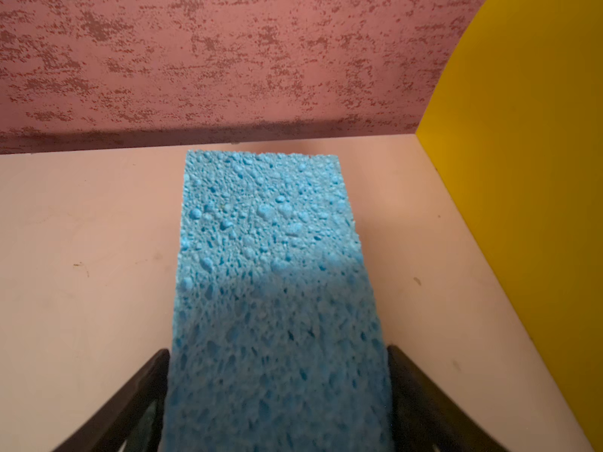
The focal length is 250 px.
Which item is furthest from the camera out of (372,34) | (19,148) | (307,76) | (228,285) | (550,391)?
(19,148)

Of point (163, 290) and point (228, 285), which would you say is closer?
point (228, 285)

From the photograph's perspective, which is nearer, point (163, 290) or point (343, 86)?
point (163, 290)

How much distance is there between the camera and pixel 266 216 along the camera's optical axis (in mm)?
95

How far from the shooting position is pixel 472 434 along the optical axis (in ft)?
0.212

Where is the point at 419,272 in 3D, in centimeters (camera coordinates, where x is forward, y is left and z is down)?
(13.3, -5.7, 2.1)

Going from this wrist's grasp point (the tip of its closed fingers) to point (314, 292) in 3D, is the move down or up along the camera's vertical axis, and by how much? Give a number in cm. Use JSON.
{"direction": "up", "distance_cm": 2.9}

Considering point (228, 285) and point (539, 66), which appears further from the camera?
point (539, 66)

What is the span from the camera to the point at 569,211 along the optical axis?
10.3cm

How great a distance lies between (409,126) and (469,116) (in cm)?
24.0

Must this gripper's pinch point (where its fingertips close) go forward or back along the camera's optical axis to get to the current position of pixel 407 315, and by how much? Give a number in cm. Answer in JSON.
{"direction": "forward", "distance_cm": 2.5}

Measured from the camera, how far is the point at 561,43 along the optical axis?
0.101m

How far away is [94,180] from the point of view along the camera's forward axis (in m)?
0.152

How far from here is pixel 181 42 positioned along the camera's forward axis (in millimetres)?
254

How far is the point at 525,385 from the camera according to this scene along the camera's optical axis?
0.358 ft

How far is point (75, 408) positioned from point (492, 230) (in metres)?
0.194

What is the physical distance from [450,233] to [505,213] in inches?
1.01

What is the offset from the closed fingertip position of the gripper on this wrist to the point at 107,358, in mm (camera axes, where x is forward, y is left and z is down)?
(3, 71, 3)

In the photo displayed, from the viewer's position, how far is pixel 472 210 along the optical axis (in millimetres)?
147

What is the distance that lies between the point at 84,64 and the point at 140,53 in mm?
69

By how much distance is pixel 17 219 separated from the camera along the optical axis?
0.430ft

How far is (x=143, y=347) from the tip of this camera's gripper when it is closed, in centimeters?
5.7

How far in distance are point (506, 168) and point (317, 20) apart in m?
0.226

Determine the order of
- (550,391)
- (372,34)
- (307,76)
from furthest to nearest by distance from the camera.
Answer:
(307,76) → (372,34) → (550,391)

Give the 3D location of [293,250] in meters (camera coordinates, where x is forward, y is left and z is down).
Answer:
(0.090, 0.003, 0.008)

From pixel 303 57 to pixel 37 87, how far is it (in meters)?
0.326

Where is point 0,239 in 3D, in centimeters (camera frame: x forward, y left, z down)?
(12.3, 16.9, 0.7)
